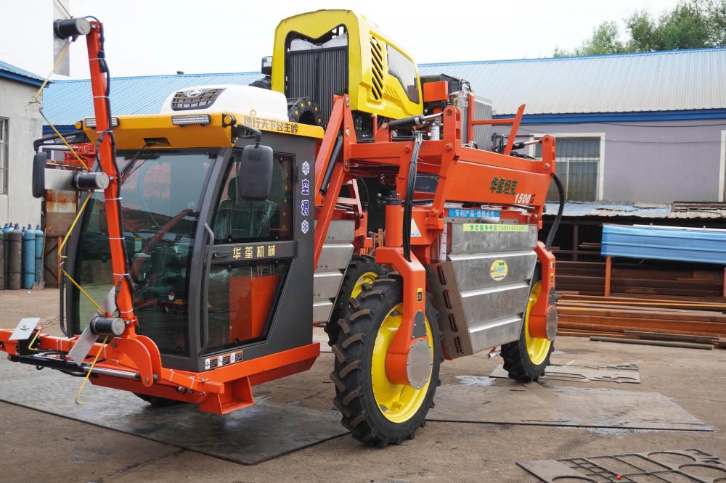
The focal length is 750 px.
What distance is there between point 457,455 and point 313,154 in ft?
7.87

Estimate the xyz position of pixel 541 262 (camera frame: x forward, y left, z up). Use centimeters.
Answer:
(788, -186, -22)

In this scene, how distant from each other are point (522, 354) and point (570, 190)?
1172 centimetres

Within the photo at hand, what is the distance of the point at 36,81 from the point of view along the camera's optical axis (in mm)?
16656

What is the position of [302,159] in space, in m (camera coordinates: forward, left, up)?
(5.47, 0.44, 0.60)

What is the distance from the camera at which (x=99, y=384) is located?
4965 millimetres

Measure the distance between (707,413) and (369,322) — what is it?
3.42 metres

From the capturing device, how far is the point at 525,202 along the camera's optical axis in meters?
7.59

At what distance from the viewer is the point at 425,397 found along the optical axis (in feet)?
19.0

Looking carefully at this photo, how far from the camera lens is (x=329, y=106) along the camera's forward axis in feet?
21.5

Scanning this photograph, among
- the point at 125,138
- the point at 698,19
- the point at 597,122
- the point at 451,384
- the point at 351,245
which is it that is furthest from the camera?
the point at 698,19

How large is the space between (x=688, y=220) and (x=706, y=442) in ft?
36.2

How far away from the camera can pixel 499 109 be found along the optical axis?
63.5ft

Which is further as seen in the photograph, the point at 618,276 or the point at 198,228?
the point at 618,276

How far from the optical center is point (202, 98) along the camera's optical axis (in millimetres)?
5070

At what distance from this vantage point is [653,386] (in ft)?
25.3

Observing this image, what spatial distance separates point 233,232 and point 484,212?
2.72 meters

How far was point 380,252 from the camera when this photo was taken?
220 inches

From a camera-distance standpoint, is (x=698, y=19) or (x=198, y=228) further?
(x=698, y=19)

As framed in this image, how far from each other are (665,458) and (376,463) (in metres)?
2.05

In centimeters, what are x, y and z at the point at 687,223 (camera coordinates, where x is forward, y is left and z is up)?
(1576, -678, 39)

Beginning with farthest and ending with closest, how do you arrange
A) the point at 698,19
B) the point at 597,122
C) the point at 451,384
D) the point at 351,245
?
the point at 698,19
the point at 597,122
the point at 451,384
the point at 351,245

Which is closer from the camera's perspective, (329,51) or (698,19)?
(329,51)
